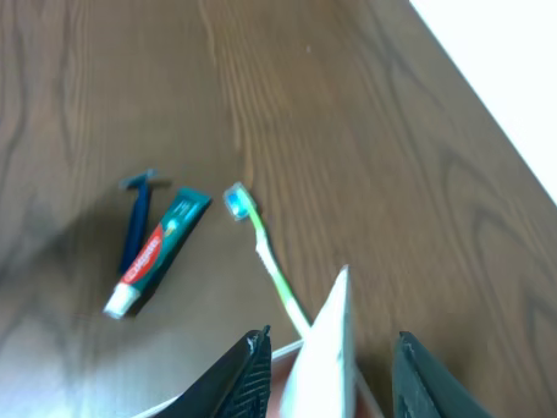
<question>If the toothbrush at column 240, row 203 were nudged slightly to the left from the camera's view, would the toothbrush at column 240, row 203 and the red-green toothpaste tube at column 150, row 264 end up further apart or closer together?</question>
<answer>closer together</answer>
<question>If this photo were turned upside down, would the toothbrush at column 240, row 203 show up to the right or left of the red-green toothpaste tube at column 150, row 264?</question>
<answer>left</answer>
